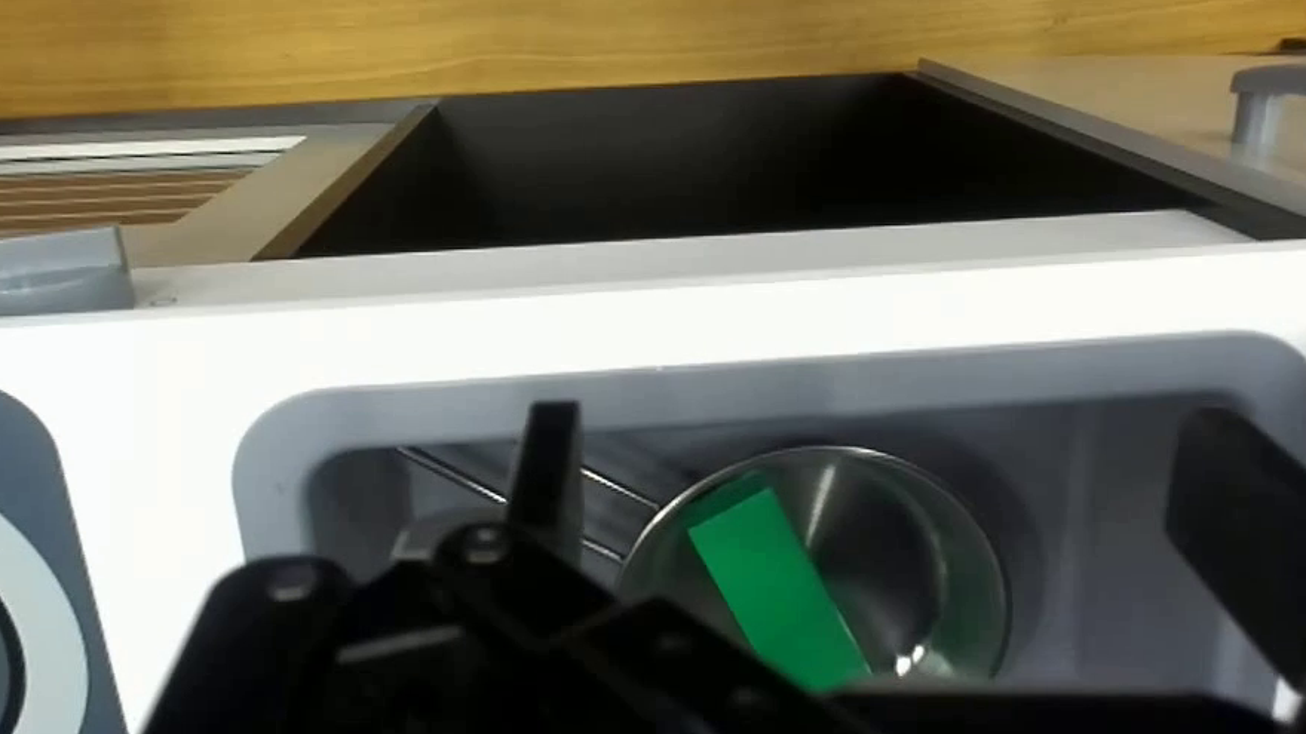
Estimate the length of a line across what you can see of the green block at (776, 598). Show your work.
Real size ≈ 2.9 cm
Endpoints: (736, 622), (818, 575)
Size in the image = √((818 - 736)² + (622 - 575)²) = 95 px
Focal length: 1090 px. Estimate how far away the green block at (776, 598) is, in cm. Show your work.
Distance = focal length · real size / size in the image = 1090 · 2.9 / 95 = 33.3 cm
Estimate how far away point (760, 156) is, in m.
0.676
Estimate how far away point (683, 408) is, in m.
0.247
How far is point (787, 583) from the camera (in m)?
0.326
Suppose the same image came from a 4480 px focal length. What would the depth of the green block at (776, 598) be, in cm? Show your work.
Distance = focal length · real size / size in the image = 4480 · 2.9 / 95 = 136.8 cm
